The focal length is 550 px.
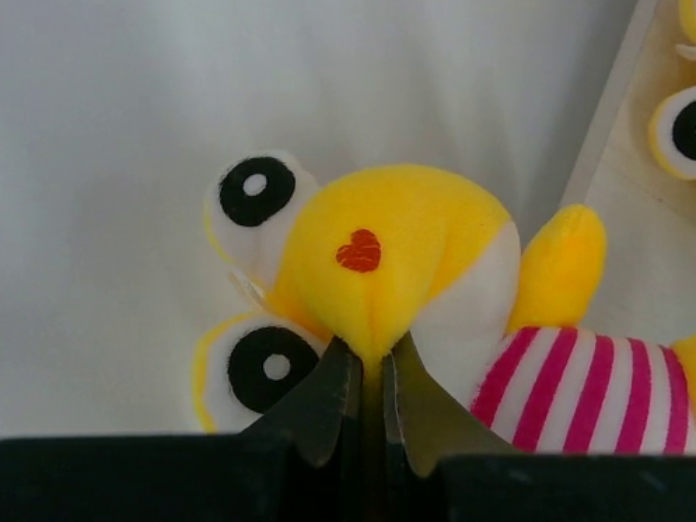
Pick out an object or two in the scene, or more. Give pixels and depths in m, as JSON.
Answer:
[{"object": "yellow toy", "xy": [398, 249], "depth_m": 0.139}]

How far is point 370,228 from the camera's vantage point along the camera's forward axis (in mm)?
142

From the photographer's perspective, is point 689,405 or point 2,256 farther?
point 2,256

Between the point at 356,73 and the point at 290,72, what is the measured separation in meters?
0.033

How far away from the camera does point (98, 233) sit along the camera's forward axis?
239 millimetres

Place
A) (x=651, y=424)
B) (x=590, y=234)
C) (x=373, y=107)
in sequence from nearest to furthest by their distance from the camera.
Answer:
(x=651, y=424) → (x=590, y=234) → (x=373, y=107)

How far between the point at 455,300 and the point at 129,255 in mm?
156

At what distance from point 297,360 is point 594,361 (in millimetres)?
86

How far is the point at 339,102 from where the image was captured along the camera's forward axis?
270 mm

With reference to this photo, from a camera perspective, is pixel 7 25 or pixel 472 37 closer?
pixel 7 25

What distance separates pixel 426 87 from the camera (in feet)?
0.931

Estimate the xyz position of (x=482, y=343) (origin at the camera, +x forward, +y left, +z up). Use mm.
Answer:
(157, -39, -24)

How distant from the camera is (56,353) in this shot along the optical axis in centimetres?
23.4

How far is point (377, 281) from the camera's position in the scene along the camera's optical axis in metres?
0.133

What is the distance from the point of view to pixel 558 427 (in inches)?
5.76

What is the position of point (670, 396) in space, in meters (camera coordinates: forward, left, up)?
(0.155, -0.095, -0.040)

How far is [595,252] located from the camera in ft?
0.571

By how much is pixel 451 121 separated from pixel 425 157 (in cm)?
2.5
